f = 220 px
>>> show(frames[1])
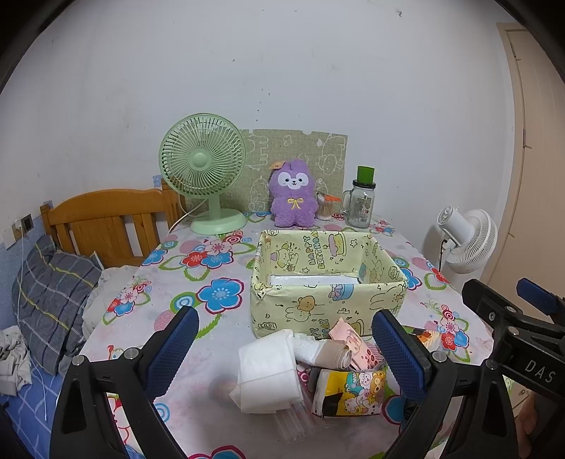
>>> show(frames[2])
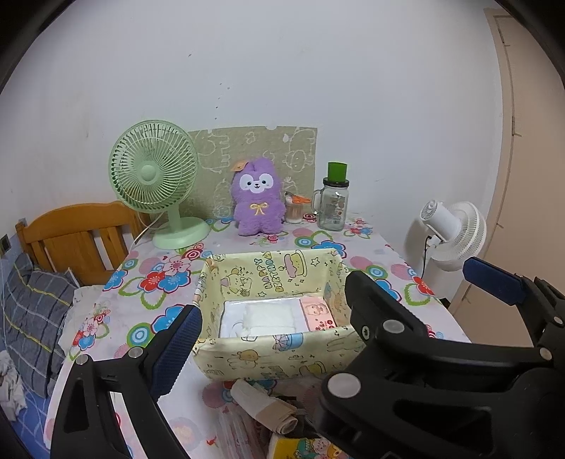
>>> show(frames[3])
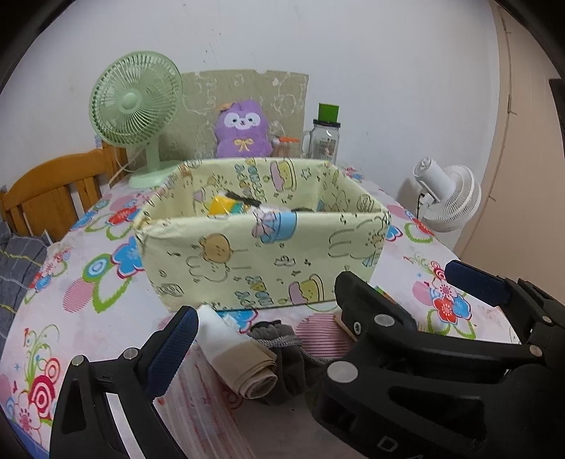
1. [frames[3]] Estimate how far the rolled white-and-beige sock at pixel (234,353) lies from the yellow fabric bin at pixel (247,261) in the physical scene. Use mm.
63
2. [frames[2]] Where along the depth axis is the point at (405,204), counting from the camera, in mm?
759
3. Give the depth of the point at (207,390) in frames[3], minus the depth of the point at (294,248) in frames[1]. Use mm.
-254
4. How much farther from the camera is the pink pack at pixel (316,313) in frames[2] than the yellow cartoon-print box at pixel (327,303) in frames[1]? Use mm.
75
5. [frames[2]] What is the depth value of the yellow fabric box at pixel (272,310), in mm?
305
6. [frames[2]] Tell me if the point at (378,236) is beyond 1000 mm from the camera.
No
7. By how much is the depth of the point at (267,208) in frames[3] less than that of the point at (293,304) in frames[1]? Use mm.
46
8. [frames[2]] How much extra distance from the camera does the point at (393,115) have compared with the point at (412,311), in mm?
252
